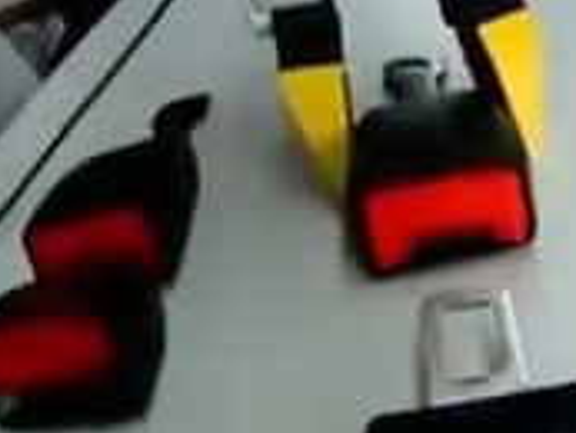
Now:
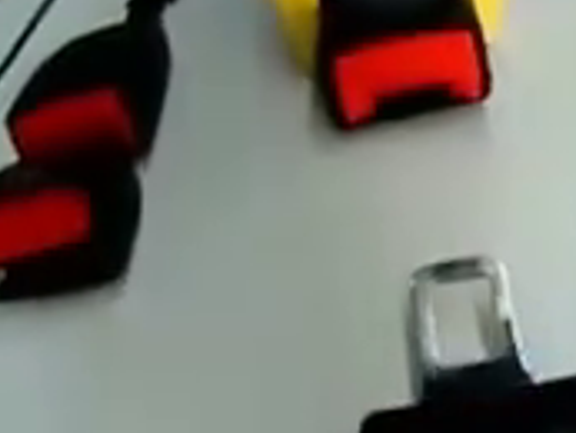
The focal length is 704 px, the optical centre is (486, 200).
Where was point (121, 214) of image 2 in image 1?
[143, 347]
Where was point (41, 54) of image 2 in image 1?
[63, 170]
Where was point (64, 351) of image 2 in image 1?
out of view
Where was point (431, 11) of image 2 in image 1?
[469, 128]
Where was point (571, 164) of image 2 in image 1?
out of view
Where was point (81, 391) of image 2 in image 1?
out of view
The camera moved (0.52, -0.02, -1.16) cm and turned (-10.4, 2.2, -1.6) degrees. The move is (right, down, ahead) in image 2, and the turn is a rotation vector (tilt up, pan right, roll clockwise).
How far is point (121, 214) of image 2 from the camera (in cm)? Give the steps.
In image 1: (143, 347)
Lens distortion: too large to triangulate
Depth ≈ 17.5 cm
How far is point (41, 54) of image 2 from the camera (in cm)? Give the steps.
In image 1: (63, 170)
Lens distortion: too large to triangulate
Depth ≈ 28.3 cm
